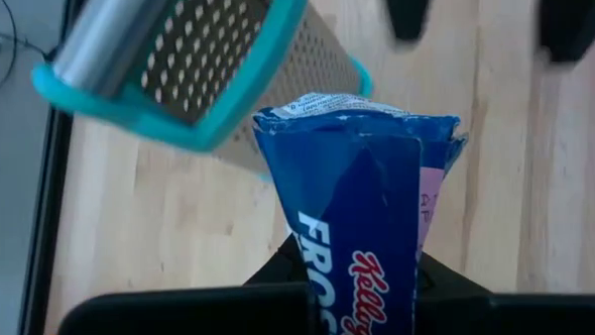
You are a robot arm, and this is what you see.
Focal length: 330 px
- How far into the scene is the blue frosted-cereal packet located at [363, 218], counting from the camera (mm)? Digits only.
= 55
- What is the depth value of point [404, 20] (mm)? Digits only.
= 75
- camera to point [500, 221] distance pls
Measure in mm. Digits only.
= 285
- Which sits closer to the camera, point [324, 31] or point [198, 10], in this frame?
= point [198, 10]
- Looking at this photo, what's the depth of point [124, 328] (mm)? Digits only.
= 37
